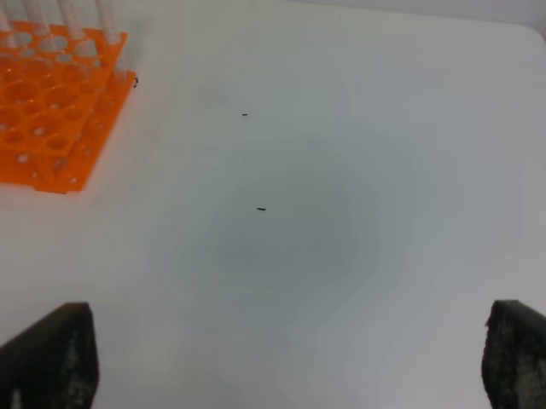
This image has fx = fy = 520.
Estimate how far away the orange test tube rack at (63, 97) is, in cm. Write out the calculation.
Real size ≈ 14.9 cm
Edge pixels: (67, 33), (67, 192)
Apparent size = 192 - 33 = 159 px
Distance = focal length × real size / apparent size = 520 × 14.9 / 159 = 48.7 cm
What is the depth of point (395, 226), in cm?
45.1
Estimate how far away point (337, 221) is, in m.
0.45
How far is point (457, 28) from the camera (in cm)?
64.4
